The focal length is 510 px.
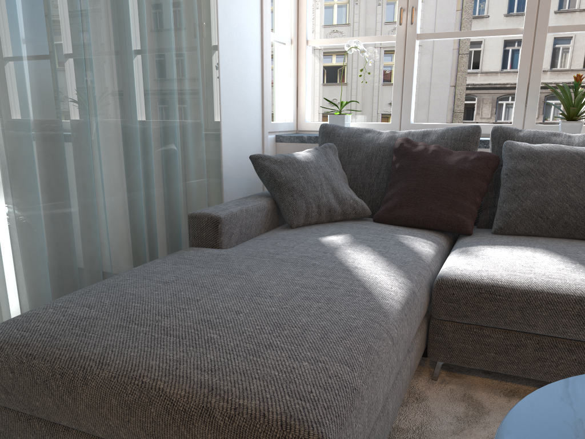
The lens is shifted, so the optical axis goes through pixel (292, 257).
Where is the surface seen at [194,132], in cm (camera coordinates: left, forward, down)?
(45, 233, -58)

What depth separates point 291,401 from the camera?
93cm

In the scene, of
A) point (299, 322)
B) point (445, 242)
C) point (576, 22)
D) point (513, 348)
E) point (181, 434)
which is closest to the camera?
point (181, 434)

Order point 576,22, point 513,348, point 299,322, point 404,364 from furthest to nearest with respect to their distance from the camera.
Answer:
point 576,22
point 513,348
point 404,364
point 299,322

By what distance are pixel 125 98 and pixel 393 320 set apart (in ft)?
4.30

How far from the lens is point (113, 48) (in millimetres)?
1822

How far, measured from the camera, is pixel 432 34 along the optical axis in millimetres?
2906

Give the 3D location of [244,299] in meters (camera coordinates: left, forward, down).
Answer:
(0.13, 1.37, 0.11)

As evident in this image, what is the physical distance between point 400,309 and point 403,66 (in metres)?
2.08

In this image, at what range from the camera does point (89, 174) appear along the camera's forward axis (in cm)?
179

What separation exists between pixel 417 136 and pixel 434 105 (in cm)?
5758

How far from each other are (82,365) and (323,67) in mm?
63662

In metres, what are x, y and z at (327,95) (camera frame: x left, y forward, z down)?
(-4.18, 61.04, -19.60)

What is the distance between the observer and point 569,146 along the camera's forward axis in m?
2.16

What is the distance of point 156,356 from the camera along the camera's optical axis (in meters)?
1.08

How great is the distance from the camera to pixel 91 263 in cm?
184

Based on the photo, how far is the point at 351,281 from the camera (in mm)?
1540

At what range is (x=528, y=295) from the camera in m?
1.59

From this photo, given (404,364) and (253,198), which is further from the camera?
(253,198)

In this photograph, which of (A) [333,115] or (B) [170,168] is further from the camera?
(A) [333,115]

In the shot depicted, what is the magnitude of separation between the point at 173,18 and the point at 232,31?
480mm

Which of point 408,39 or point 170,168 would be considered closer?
point 170,168

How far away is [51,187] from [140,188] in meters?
0.43
